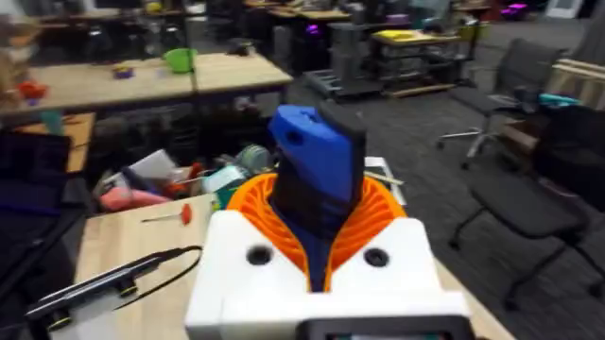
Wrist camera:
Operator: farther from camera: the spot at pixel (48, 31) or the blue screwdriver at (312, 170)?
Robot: the spot at pixel (48, 31)
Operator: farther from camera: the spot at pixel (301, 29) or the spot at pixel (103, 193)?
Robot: the spot at pixel (301, 29)
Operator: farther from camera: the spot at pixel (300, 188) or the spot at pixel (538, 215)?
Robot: the spot at pixel (538, 215)
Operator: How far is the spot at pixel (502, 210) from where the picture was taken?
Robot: 1.56 m
